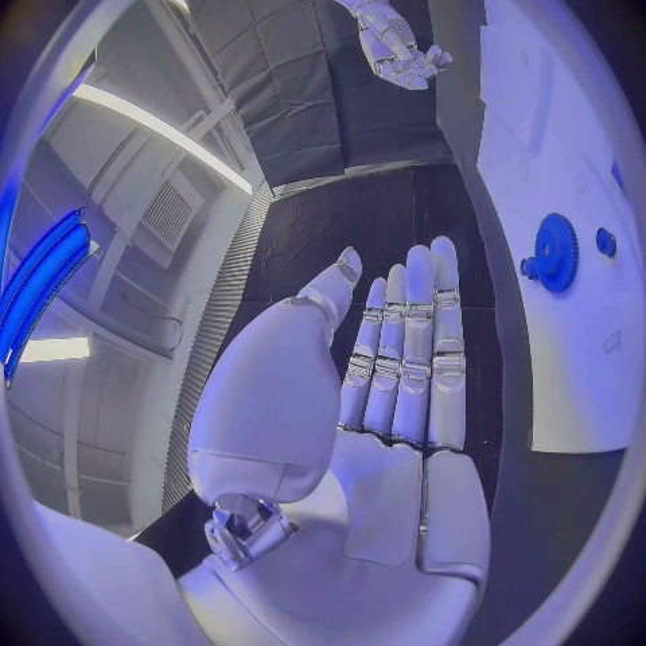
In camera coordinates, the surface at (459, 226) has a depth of 0.67 meters.
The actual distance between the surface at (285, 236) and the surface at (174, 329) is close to 1.23 meters.
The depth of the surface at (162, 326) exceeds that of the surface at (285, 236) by 0.22 meters.
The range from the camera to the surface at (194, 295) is 1.45 meters.
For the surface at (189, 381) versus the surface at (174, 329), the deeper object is the surface at (174, 329).
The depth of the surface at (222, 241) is 1.63 meters.
